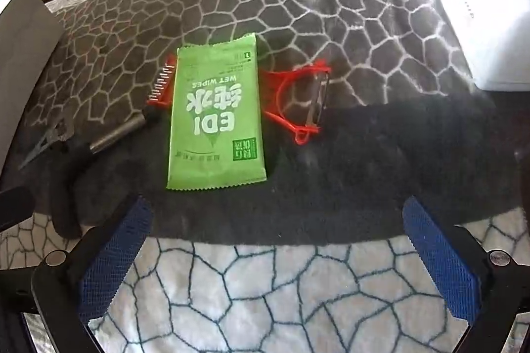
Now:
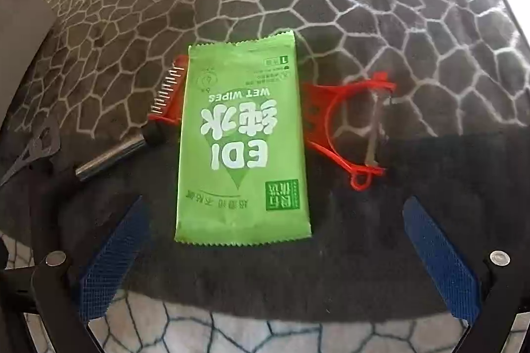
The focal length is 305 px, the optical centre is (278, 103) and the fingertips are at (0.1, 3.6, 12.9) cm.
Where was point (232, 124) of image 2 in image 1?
[209, 102]
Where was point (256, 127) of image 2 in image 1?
[226, 103]
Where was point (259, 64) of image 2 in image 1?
[229, 59]
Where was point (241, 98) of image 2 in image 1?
[215, 84]
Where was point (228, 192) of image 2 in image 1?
[206, 150]
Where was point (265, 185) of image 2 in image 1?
[232, 143]
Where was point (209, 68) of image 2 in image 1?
[193, 64]
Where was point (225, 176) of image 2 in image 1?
[204, 138]
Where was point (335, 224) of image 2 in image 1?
[284, 169]
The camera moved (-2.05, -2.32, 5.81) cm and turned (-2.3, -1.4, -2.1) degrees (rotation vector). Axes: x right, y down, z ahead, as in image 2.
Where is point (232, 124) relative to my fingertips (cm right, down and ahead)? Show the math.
In image 1: (209, 102)
Lens distortion: small
Corrected for the turn = (209, 102) rotated by (2.3, 1.4, 2.1) degrees = (217, 87)
Parallax in y = 87 - 124 = -37 px
Pixels from centre = 87 - 103 = -16 px
Depth = (focal length · move down - pixels from centre · move ahead) / parallax = (305 · (-2.32) - (-16) · 5.81) / (-37) = (-707.6 - (-92.96)) / (-37) = -614.64 / (-37) = 16.6 cm
Right of the camera = (x - centre x) · depth / focal length = (232 - 278) · 16.6 / 305 = -2.5 cm
Down from the camera = (y - centre y) · depth / focal length = (124 - 103) · 16.6 / 305 = 1.1 cm
Offset = (right, down, depth) - fingertips = (-2.5, 1.1, 16.6) - (0.1, 3.6, 12.9) = (-2.6, -2.5, 3.7) cm
Would the fingertips close on that exact spot? no
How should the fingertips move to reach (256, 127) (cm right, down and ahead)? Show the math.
In image 1: (226, 103)
Lens distortion: small
Corrected for the turn = (226, 103) rotated by (2.3, 1.4, 2.1) degrees = (234, 89)
Parallax in y = 89 - 127 = -38 px
Pixels from centre = 89 - 103 = -14 px
Depth = (focal length · move down - pixels from centre · move ahead) / parallax = (305 · (-2.32) - (-14) · 5.81) / (-38) = (-707.6 - (-81.34)) / (-38) = -626.26 / (-38) = 16.5 cm
Right of the camera = (x - centre x) · depth / focal length = (256 - 278) · 16.5 / 305 = -1.2 cm
Down from the camera = (y - centre y) · depth / focal length = (127 - 103) · 16.5 / 305 = 1.3 cm
Offset = (right, down, depth) - fingertips = (-1.2, 1.3, 16.5) - (0.1, 3.6, 12.9) = (-1.3, -2.3, 3.6) cm
Would the fingertips close on that exact spot? no
